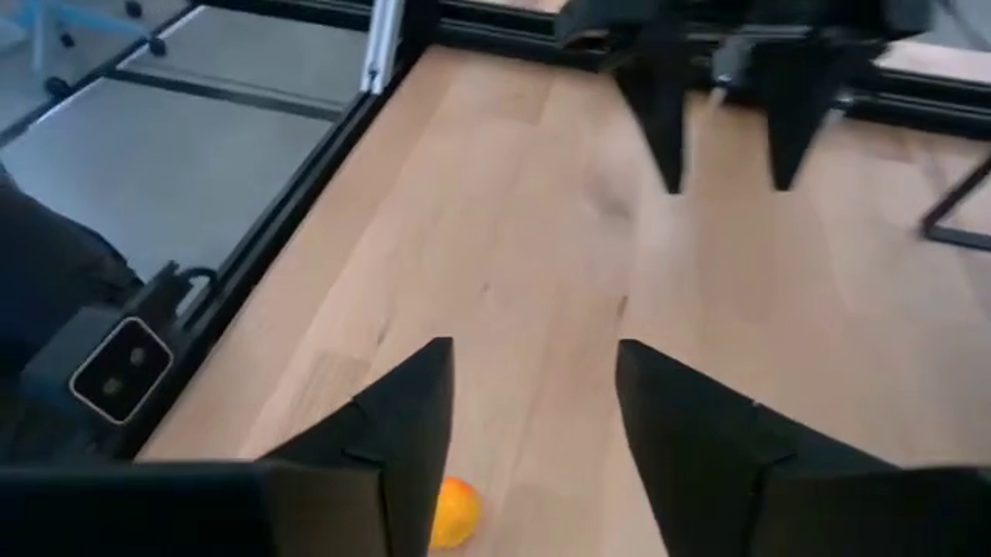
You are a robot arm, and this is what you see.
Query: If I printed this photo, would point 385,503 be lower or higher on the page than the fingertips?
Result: lower
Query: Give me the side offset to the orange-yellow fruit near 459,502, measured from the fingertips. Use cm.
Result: 2.6 centimeters to the left
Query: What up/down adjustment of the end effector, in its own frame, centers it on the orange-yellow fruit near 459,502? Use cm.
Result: 11.6 centimeters down
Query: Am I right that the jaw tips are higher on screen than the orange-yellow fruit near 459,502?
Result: yes
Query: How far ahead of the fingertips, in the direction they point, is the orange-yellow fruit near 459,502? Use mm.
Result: 77 millimeters
